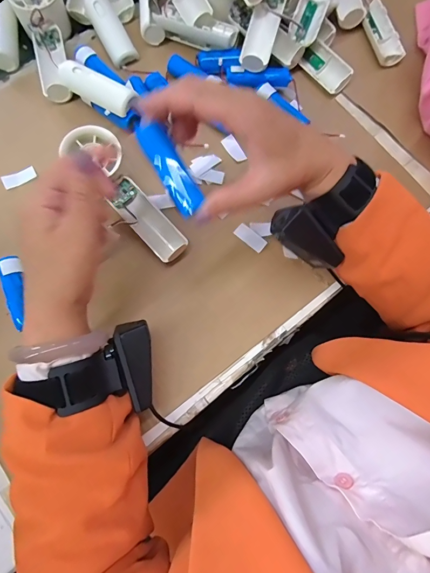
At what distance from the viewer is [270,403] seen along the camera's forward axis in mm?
358

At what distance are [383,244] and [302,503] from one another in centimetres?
20.9

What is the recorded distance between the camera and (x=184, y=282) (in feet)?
1.122

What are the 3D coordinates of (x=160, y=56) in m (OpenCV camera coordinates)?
(-0.066, -0.279, 0.400)

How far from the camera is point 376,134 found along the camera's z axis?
1.283 feet

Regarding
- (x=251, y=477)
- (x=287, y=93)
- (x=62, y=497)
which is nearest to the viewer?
(x=62, y=497)

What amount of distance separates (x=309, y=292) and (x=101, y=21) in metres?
0.399

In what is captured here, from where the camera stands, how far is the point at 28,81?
389 mm

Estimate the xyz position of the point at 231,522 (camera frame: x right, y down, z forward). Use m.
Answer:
(0.011, 0.151, 0.222)

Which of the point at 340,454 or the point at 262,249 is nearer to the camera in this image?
the point at 340,454

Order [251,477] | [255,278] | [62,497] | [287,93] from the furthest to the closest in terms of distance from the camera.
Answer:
[287,93]
[255,278]
[251,477]
[62,497]

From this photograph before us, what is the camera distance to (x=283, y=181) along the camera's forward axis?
0.821 feet

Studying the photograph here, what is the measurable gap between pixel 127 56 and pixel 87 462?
42.6cm

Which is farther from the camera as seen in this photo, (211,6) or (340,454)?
(211,6)

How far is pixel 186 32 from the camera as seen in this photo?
1.255 ft

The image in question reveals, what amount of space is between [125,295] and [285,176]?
0.183m

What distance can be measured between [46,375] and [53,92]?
1.056 ft

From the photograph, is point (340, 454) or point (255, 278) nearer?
point (340, 454)

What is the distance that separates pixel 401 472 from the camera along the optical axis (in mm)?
216

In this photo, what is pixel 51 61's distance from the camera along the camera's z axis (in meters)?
0.381

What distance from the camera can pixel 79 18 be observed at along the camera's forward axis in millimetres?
407

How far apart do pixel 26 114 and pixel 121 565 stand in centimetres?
44.6

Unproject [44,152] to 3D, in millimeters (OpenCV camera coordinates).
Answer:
(-191, -152, 375)
